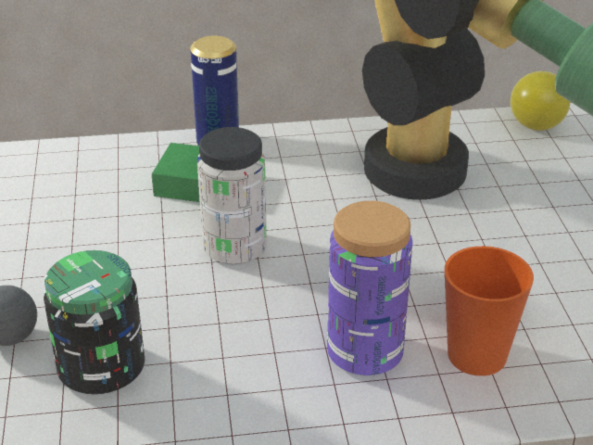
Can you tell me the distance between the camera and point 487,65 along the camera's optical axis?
167.5cm

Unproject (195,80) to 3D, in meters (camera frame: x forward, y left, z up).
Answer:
(1.198, 0.118, 0.166)

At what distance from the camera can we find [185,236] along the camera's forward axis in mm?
1111

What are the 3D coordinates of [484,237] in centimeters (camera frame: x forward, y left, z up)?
(111.0, -20.3, -1.6)

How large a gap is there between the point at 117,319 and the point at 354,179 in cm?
41.7

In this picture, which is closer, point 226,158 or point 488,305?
point 488,305

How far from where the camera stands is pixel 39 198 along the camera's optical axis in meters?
1.17

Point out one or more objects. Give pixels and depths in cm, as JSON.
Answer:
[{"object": "ball", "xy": [538, 101], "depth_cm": 124.5}, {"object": "can", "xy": [214, 84], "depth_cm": 118.9}]

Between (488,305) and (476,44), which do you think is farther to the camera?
(476,44)

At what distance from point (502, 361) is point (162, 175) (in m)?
0.44

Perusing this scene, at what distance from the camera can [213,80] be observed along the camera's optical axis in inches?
46.67

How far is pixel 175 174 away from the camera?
3.778 feet

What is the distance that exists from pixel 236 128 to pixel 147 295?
0.623ft

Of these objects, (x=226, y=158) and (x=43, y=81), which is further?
(x=43, y=81)

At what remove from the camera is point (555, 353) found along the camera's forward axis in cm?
96.3

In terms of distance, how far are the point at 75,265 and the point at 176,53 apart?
755mm

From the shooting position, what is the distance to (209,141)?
1.02 meters

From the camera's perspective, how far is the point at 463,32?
1.12 m
